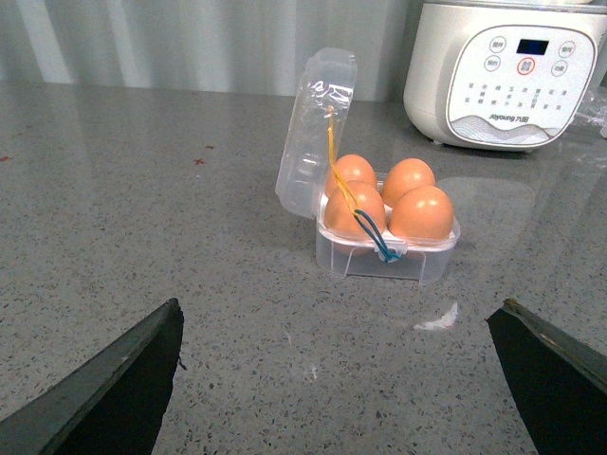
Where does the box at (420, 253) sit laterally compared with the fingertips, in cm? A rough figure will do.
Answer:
7 cm to the right
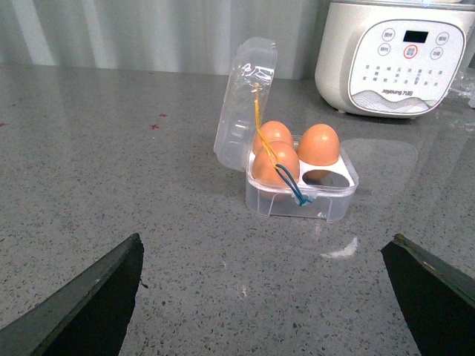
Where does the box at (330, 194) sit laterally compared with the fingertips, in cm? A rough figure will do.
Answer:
7 cm to the right
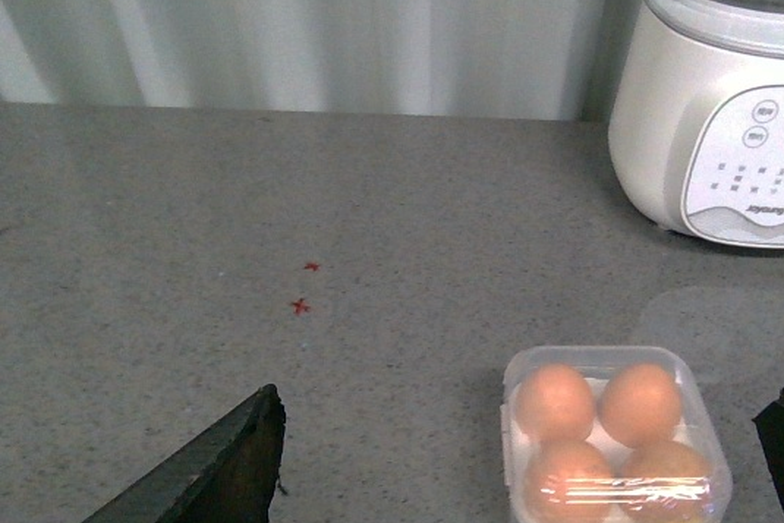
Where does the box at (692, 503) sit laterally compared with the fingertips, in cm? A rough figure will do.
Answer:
9 cm to the right
